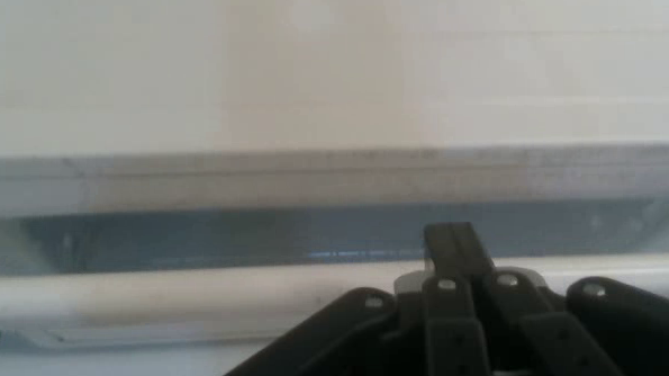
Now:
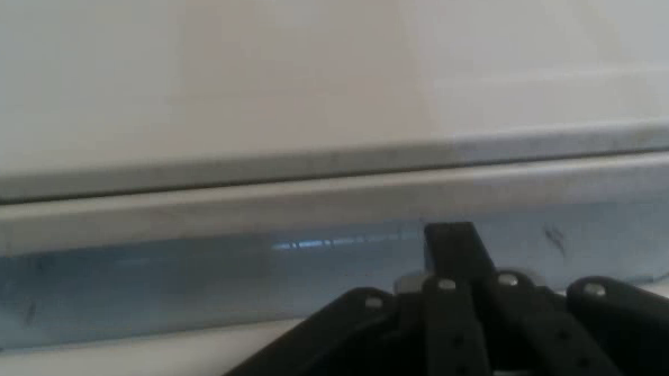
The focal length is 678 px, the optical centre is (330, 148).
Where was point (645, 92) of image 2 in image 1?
[565, 121]
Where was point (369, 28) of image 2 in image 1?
[359, 64]
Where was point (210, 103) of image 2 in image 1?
[237, 112]
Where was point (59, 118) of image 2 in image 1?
[128, 118]
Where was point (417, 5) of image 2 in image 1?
[397, 48]
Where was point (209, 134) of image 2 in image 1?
[235, 135]
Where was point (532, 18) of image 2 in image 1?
[483, 62]
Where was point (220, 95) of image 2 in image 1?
[245, 107]
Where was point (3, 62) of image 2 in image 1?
[91, 77]
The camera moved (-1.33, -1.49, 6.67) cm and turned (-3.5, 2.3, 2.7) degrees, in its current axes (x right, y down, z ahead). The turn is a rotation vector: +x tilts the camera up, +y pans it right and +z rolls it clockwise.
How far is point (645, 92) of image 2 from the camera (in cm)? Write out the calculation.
In image 1: (565, 121)
Lens distortion: small
Without the rotation = (565, 121) rotated by (3.5, -2.3, -2.7) degrees = (533, 70)
Shift in x = 533 - 645 = -112 px
Pixels from centre = 533 - 330 = 203 px
Depth = (focal length * move right - pixels from centre * move ahead) / shift = (678 * (-1.33) - 203 * 6.67) / (-112) = (-901.74 - 1354.01) / (-112) = -2255.75 / (-112) = 20.1 cm
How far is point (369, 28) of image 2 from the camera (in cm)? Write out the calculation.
In image 1: (359, 64)
Lens distortion: small
Without the rotation = (359, 64) rotated by (3.5, -2.3, -2.7) degrees = (327, 21)
Shift in x = 327 - 369 = -42 px
Pixels from centre = 327 - 330 = -3 px
Depth = (focal length * move right - pixels from centre * move ahead) / shift = (678 * (-1.33) - (-3) * 6.67) / (-42) = (-901.74 - (-20.01)) / (-42) = -881.73 / (-42) = 21.0 cm
